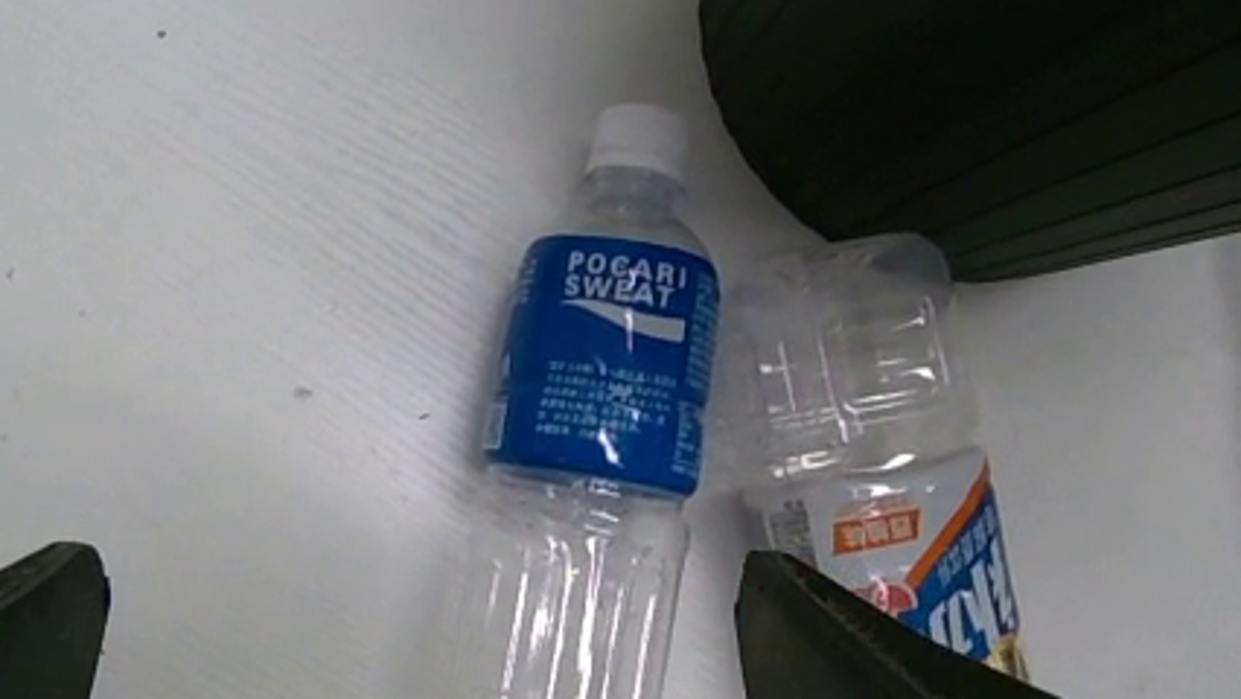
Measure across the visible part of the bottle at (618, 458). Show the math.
True size ≈ 6.2 cm
Edges: (486, 437), (698, 472)
Size in the image = √((698 - 486)² + (472 - 437)²) = 215 px
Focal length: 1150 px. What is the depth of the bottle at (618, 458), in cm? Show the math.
Depth = focal length × true size / size in the image = 1150 × 6.2 / 215 = 33.2 cm
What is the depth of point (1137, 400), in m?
0.396
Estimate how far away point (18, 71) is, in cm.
36.5
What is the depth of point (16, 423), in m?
0.359
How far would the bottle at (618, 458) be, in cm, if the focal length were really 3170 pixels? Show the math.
Depth = focal length × true size / size in the image = 3170 × 6.2 / 215 = 91.4 cm
